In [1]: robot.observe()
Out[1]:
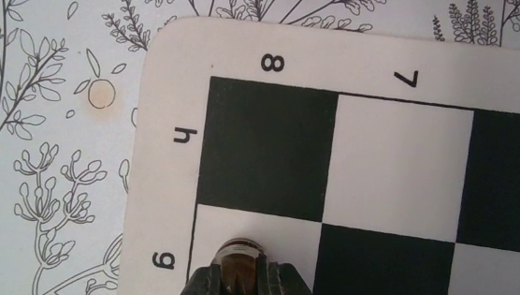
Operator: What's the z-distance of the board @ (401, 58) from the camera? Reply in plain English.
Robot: The camera is separated from the board @ (401, 58) by 11.4 cm.
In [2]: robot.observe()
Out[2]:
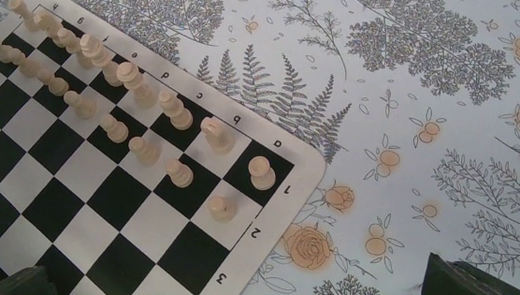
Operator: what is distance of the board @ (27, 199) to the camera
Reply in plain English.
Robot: The depth of the board @ (27, 199) is 30.2 cm.
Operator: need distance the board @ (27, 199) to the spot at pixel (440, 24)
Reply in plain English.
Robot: The distance of the board @ (27, 199) from the spot at pixel (440, 24) is about 34.9 cm.
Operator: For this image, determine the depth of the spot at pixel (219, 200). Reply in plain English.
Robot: From the lens, the spot at pixel (219, 200) is about 27.5 cm away.
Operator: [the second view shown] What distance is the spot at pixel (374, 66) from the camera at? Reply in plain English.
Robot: The photo places the spot at pixel (374, 66) at a depth of 31.0 cm.
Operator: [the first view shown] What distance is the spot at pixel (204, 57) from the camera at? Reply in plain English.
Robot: Along the camera's viewing axis, the spot at pixel (204, 57) is 11.7 cm out.
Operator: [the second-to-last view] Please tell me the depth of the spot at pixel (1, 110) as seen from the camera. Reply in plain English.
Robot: From the lens, the spot at pixel (1, 110) is about 12.2 cm away.
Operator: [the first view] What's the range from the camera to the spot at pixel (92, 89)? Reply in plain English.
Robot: From the lens, the spot at pixel (92, 89) is about 12.0 cm away.
